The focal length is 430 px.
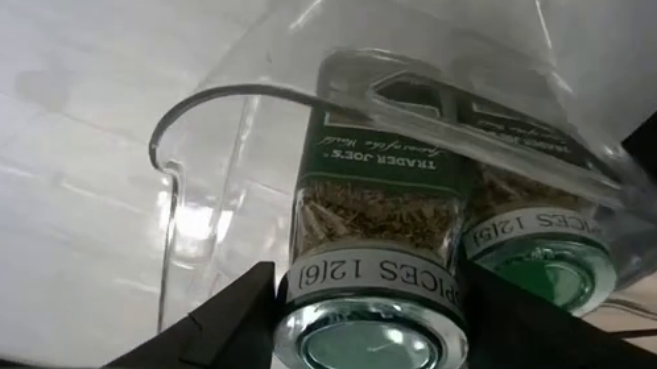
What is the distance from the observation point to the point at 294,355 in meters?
0.091

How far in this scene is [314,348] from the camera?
0.292 feet

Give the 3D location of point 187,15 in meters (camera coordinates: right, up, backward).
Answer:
(-0.059, 0.072, -0.184)

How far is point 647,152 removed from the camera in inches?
7.85

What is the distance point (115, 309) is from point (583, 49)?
14.70 inches

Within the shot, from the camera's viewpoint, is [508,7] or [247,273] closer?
[247,273]

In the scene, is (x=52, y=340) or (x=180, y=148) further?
(x=52, y=340)

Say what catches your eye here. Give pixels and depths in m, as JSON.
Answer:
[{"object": "green-lidded spice jar", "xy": [374, 261], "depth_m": 0.085}]

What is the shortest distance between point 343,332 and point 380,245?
0.063 ft

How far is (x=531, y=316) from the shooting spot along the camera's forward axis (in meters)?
0.074

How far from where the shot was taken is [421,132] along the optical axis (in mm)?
115

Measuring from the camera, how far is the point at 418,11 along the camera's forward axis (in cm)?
17.5

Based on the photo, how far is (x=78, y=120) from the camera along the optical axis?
22.6cm

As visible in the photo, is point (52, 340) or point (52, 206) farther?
point (52, 340)

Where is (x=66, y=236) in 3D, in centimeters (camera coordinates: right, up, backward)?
(-18.3, -3.6, -29.4)

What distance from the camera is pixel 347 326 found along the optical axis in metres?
0.084
